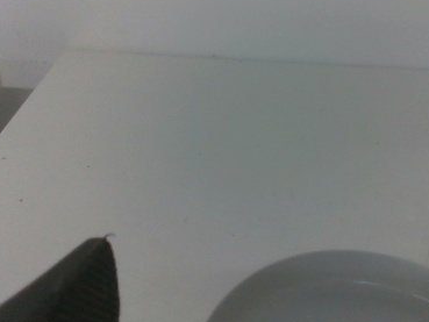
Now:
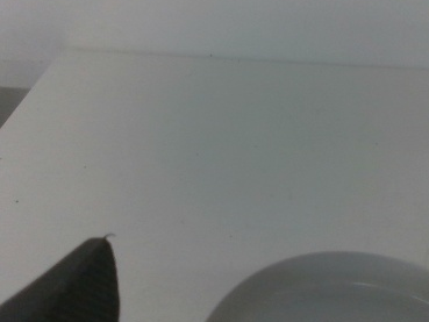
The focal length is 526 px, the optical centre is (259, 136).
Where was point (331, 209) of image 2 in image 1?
[333, 209]
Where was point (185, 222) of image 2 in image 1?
[187, 221]
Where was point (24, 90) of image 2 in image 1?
[28, 90]
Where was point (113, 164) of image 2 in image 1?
[116, 164]
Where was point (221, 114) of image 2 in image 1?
[223, 114]
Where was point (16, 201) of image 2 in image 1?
[20, 200]
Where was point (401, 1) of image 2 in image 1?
[403, 2]
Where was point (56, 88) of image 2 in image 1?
[59, 89]
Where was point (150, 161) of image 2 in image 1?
[153, 160]
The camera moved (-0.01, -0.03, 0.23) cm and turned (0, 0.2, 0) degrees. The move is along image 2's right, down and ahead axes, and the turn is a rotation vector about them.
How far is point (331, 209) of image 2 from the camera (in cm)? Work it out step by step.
Match in image 1: (333, 209)
Lens distortion: small
Corrected for the turn = (333, 209) rotated by (0, -0.2, 0) degrees = (331, 209)
Shift in x = 331 − 331 = 0 px, too small to triangulate
Depth by eye ≈ 40.1 cm
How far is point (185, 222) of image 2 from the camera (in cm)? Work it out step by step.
Match in image 1: (187, 221)
Lens distortion: small
Corrected for the turn = (187, 221) rotated by (0, -0.2, 0) degrees = (185, 221)
Shift in y = 221 − 222 = -1 px, too small to triangulate
Depth by eye ≈ 37.7 cm
